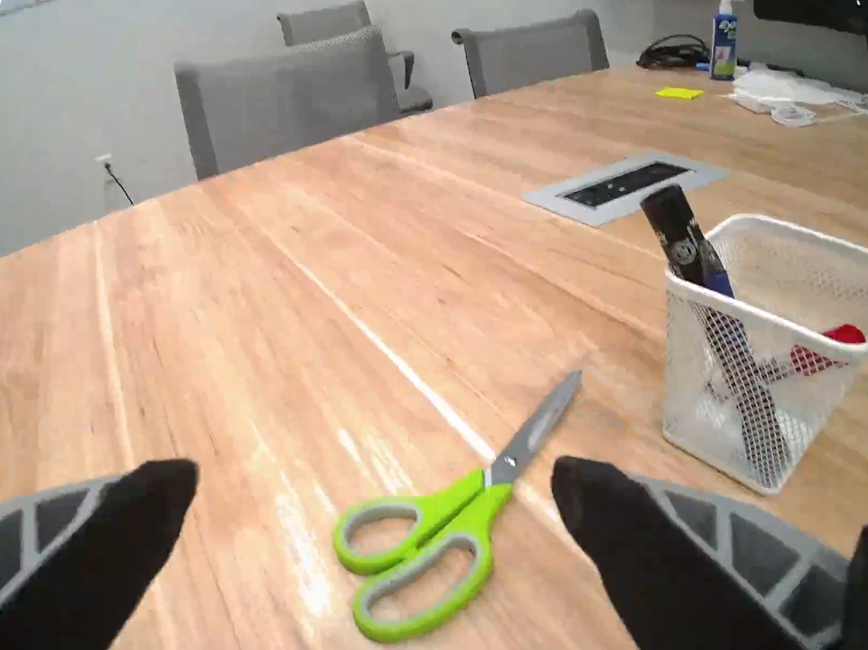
Does the holder measure wider than 0.06m across?
A: Yes
B: No
A
